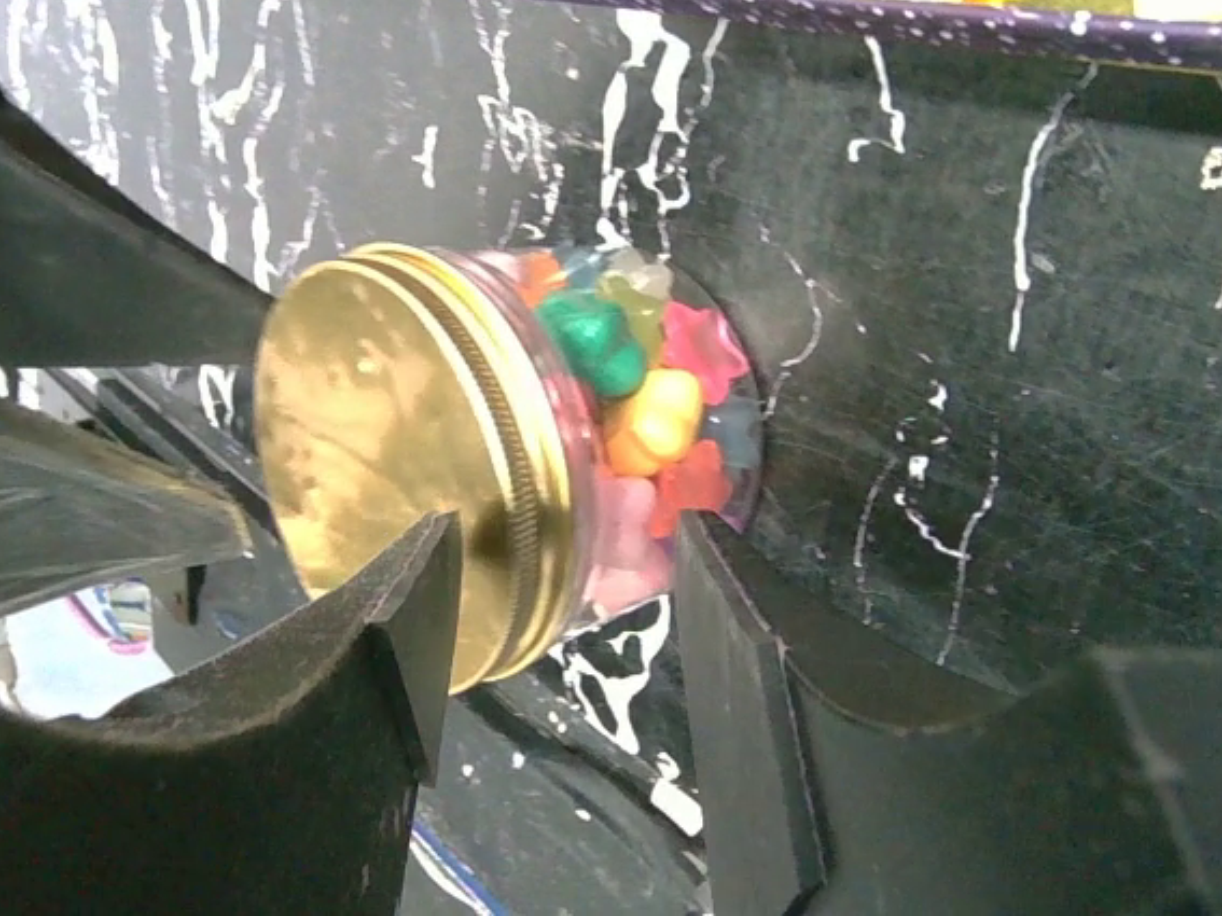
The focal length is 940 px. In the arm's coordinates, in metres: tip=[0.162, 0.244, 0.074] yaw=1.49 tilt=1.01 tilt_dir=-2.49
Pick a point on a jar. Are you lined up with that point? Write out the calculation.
Jar: pixel (498, 386)
Going straight down, the gripper lands at: (567, 527)
Gap right in the picture: about -0.011 m
Gap up in the picture: about 0.021 m
Picture right, in the arm's axes = (cos(yaw), sin(yaw)) = (cos(1.49), sin(1.49)) = (0.081, 0.997)
Picture up, in the arm's axes = (-sin(yaw), cos(yaw)) = (-0.997, 0.081)
Move = gap right * picture right + gap up * picture up = -0.011 * (0.081, 0.997) + 0.021 * (-0.997, 0.081) = (-0.022, -0.009) m
New position = tip + move = (0.162, 0.244) + (-0.022, -0.009) = (0.140, 0.235) m
Distance to move = sqrt((-0.022)^2 + (-0.009)^2) = 0.024 m
Lined up (within 0.02 m)? 0.024 >= 0.02, so no
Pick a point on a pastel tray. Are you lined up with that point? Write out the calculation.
Pastel tray: pixel (1070, 16)
Going straight down, the gripper lands at: (567, 527)
Gap right in the picture: about 0.069 m
Gap up in the picture: about 0.067 m
Picture right, in the arm's axes = (cos(yaw), sin(yaw)) = (cos(1.49), sin(1.49)) = (0.081, 0.997)
Picture up, in the arm's axes = (-sin(yaw), cos(yaw)) = (-0.997, 0.081)
Move = gap right * picture right + gap up * picture up = 0.069 * (0.081, 0.997) + 0.067 * (-0.997, 0.081) = (-0.061, 0.074) m
New position = tip + move = (0.162, 0.244) + (-0.061, 0.074) = (0.101, 0.318) m
Distance to move = sqrt((-0.061)^2 + 0.074^2) = 0.096 m
Lined up (within 0.02 m)? 0.096 >= 0.02, so no
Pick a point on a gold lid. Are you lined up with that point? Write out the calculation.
Gold lid: pixel (404, 410)
Going straight down, the gripper lands at: (567, 527)
Gap right in the picture: about -0.029 m
Gap up in the picture: about 0.016 m
Picture right, in the arm's axes = (cos(yaw), sin(yaw)) = (cos(1.49), sin(1.49)) = (0.081, 0.997)
Picture up, in the arm's axes = (-sin(yaw), cos(yaw)) = (-0.997, 0.081)
Move = gap right * picture right + gap up * picture up = -0.029 * (0.081, 0.997) + 0.016 * (-0.997, 0.081) = (-0.018, -0.028) m
New position = tip + move = (0.162, 0.244) + (-0.018, -0.028) = (0.144, 0.216) m
Distance to move = sqrt((-0.018)^2 + (-0.028)^2) = 0.033 m
Lined up (within 0.02 m)? 0.033 >= 0.02, so no
